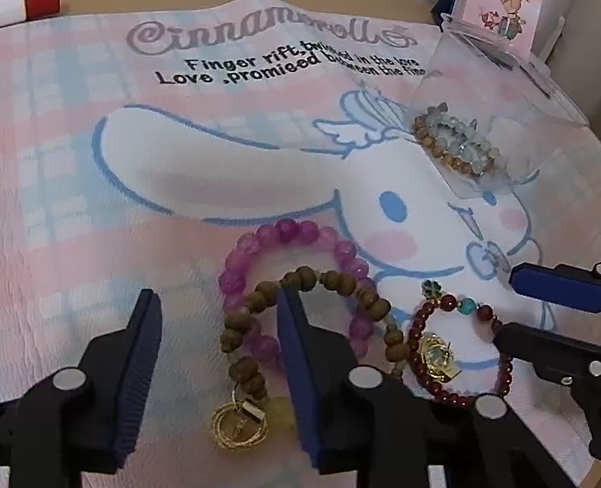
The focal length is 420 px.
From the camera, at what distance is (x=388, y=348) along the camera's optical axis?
15.5 cm

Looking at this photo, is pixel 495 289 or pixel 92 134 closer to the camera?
pixel 92 134

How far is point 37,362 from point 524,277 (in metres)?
0.21

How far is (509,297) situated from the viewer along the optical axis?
20.6 cm

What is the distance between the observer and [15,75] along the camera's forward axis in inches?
7.11

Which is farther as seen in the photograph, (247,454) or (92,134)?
(92,134)

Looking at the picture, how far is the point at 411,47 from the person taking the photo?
0.36 meters

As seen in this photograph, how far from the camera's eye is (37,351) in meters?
0.12

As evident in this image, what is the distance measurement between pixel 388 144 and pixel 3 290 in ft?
0.68

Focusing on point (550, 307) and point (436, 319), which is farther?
point (550, 307)

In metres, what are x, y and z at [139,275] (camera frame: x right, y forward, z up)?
(-0.060, 0.148, -0.012)

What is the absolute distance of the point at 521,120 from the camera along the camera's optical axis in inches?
8.33

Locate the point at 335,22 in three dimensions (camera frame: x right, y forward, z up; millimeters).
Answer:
(37, 334, 194)

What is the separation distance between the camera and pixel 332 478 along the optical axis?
0.13 metres

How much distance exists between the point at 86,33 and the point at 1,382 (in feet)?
0.73

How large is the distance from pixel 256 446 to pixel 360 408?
0.07 meters

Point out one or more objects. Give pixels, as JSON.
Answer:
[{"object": "brown wooden-bead bracelet", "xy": [300, 278]}]

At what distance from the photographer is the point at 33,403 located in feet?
0.20
